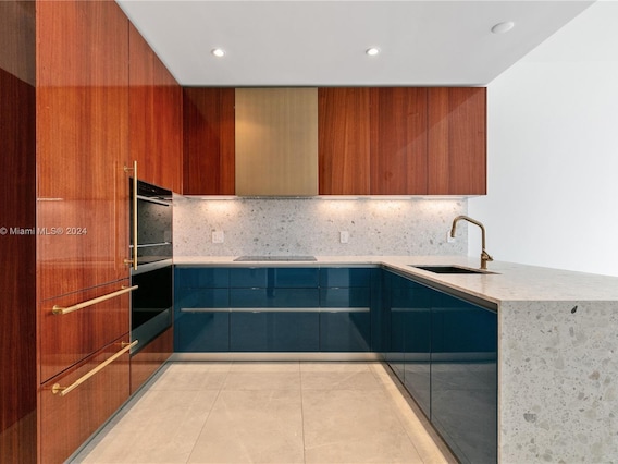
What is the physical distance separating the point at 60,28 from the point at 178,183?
1586 mm

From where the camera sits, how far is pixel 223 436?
179 centimetres

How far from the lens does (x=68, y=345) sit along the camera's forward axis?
4.73 ft

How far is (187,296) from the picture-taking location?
109 inches

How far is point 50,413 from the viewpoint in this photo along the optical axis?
4.43ft

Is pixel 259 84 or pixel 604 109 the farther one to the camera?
pixel 604 109

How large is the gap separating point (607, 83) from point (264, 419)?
14.9 feet

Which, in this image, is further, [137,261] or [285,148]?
[285,148]

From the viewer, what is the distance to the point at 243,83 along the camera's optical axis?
293cm

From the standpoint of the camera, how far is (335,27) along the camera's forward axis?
6.97ft

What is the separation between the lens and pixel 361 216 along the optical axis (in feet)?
11.2

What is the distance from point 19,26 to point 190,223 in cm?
219

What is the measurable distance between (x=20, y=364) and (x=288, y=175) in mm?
2261

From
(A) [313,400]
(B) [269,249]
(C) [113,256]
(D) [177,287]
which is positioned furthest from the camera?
(B) [269,249]

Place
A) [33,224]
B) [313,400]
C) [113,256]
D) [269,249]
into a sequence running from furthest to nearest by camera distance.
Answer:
[269,249] → [313,400] → [113,256] → [33,224]

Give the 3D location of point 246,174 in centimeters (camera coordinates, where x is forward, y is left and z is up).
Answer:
(300, 58, 53)

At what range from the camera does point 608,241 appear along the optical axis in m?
3.51

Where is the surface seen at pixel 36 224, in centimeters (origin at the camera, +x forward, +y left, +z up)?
(127, 110, 3)

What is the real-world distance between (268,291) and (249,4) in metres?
2.04

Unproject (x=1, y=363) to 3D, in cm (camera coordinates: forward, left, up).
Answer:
(127, 124, -53)

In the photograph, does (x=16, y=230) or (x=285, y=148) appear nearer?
(x=16, y=230)

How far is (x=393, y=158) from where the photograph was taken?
3.09 meters

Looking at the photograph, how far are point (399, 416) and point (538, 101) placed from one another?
131 inches
